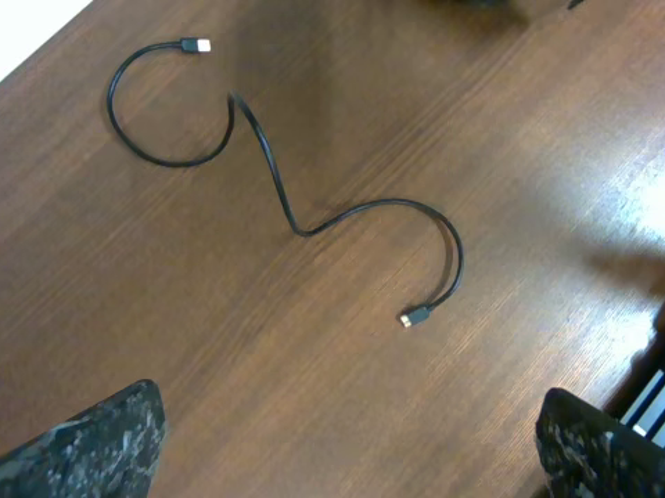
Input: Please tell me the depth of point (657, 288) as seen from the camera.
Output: About 456 millimeters
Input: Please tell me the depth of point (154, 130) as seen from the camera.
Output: About 521 millimeters
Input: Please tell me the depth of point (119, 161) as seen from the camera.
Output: About 517 millimeters
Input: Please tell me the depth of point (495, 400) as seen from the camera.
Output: About 447 millimeters
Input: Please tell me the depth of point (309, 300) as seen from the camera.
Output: About 476 millimeters
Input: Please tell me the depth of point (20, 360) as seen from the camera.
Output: About 484 millimeters
